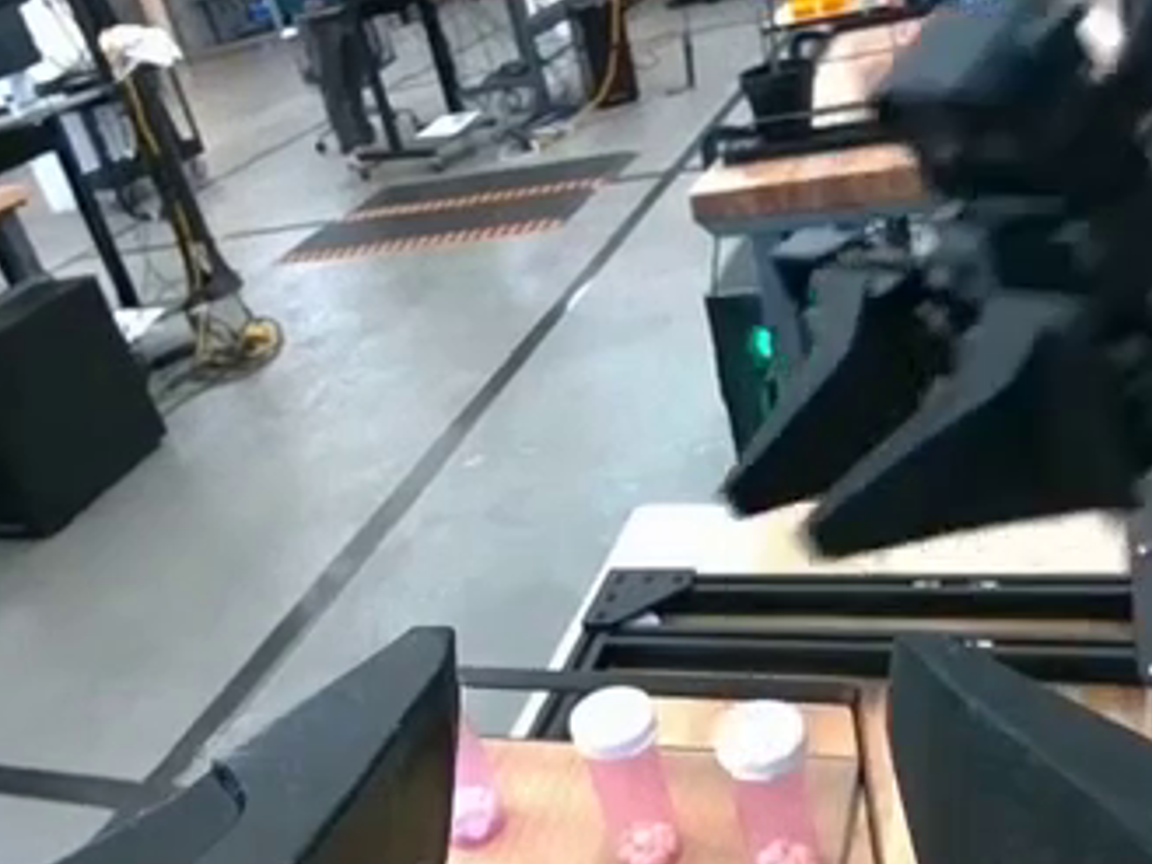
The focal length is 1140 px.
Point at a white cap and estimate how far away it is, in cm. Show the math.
Position in the image: (761, 729)
Edges: (716, 741), (803, 741)
Size in the image = 803 - 716 = 87 px
Actual size ~ 2.5 cm
Distance from the camera = focal length * actual size / size in the image = 1140 * 2.5 / 87 = 32.8 cm
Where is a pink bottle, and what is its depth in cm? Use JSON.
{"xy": [611, 722], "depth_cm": 35.1}
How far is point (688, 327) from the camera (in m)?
3.198
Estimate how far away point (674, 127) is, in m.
5.053
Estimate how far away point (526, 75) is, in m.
5.361
